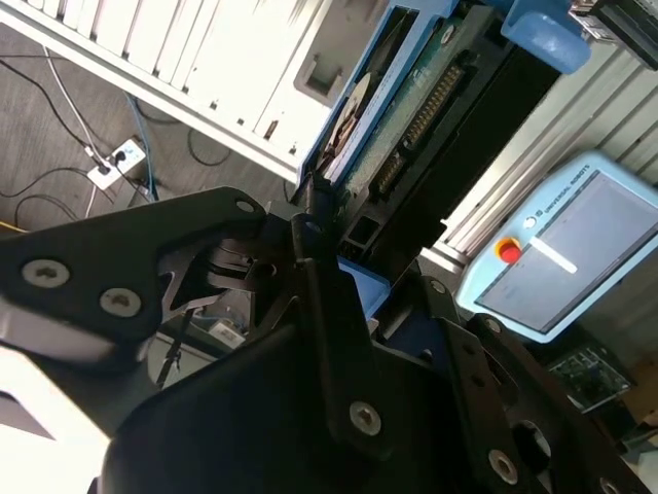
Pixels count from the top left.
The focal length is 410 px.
1. At which pixel can you see the disk, and how far away, in mm?
[354, 105], 173 mm
